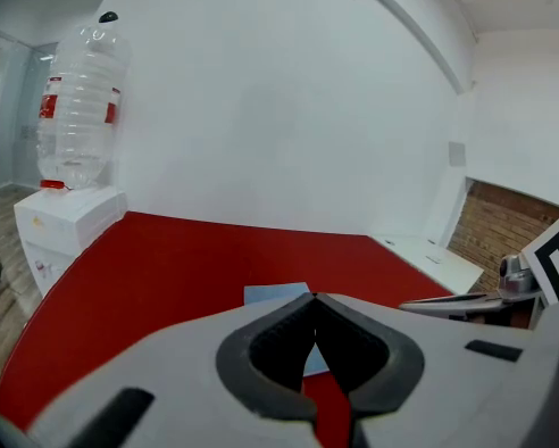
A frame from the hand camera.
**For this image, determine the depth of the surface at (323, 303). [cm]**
9.4

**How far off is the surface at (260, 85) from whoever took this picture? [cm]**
52.6

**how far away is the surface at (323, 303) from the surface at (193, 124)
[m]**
0.672

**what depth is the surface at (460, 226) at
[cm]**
104.9

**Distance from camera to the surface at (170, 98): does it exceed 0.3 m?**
yep

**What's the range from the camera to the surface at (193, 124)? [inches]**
20.9

